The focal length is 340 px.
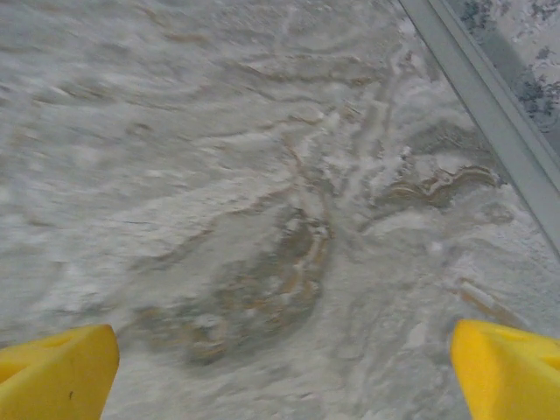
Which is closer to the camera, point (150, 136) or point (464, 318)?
point (464, 318)

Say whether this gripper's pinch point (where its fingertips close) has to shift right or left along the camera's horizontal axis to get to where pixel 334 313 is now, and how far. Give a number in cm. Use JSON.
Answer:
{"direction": "right", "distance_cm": 2.8}

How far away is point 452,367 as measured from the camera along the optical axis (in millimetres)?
177

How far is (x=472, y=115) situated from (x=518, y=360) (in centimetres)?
22.9

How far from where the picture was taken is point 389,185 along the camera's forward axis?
0.727ft

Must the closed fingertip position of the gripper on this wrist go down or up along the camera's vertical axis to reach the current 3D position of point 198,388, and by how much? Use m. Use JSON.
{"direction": "down", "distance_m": 0.052}

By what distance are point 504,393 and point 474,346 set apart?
0.012 m

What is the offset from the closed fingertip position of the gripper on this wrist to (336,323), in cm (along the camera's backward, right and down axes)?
(-9.0, 2.9, 2.5)

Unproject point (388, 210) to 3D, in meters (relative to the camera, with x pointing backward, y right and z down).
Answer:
(-0.214, 0.067, 0.000)

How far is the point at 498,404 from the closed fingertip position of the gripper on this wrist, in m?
0.052

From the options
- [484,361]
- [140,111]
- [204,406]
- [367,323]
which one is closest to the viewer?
[484,361]

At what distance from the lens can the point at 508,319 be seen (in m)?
0.190

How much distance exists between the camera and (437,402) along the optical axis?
0.558 feet

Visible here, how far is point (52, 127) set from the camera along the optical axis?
22.2 cm

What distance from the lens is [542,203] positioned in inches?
8.82

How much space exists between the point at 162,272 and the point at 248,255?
4.8cm

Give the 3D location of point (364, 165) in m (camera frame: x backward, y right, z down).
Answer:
(-0.227, 0.055, -0.030)

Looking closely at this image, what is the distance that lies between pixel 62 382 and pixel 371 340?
147 millimetres

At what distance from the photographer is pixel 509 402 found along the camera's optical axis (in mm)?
73

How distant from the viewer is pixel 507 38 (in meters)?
0.323

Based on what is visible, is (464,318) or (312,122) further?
(312,122)

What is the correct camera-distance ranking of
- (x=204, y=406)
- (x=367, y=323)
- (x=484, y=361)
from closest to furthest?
1. (x=484, y=361)
2. (x=204, y=406)
3. (x=367, y=323)

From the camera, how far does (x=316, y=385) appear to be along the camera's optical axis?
0.170m

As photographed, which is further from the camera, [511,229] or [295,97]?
[295,97]

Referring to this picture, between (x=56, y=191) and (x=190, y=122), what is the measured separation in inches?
3.63

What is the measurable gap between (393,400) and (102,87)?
26.5cm

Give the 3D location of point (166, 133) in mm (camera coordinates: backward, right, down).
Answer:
(-226, -76, -51)
